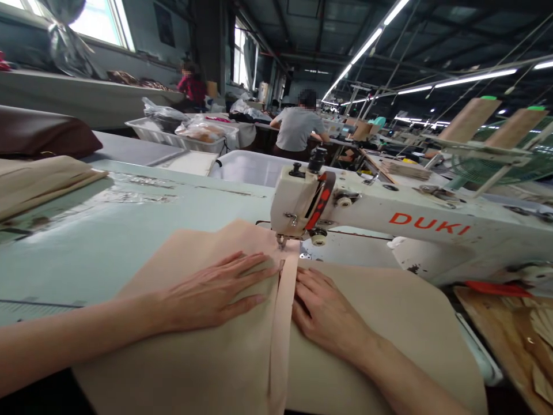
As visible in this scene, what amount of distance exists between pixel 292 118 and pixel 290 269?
169.1cm

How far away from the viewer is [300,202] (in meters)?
0.219

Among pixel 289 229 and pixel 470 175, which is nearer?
pixel 289 229

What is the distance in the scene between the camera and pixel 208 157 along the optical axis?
0.858 m

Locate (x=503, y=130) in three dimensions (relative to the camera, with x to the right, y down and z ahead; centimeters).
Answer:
(50.0, -22.6, 33.6)

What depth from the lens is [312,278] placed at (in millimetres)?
277

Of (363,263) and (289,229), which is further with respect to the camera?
(363,263)

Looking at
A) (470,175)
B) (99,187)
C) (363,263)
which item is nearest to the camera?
(363,263)

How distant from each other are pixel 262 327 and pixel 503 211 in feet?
1.248

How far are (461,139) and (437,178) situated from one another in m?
1.557

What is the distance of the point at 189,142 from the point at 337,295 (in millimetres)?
1543

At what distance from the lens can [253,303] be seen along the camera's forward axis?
9.83 inches

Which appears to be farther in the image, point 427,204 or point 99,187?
point 99,187

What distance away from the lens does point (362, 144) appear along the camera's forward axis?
1899 mm

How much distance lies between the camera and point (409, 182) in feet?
3.380

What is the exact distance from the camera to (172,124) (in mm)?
1380

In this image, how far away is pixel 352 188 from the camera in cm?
20.2

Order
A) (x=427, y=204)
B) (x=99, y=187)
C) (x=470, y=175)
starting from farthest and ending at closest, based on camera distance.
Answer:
(x=470, y=175)
(x=99, y=187)
(x=427, y=204)

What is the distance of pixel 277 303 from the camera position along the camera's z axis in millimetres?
251

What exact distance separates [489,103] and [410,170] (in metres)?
1.017

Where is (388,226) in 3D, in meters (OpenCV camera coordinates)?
(0.149, 0.033, 0.221)

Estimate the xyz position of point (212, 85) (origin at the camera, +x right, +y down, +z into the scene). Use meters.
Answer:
(-1.305, -3.401, 3.841)

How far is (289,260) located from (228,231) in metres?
0.150
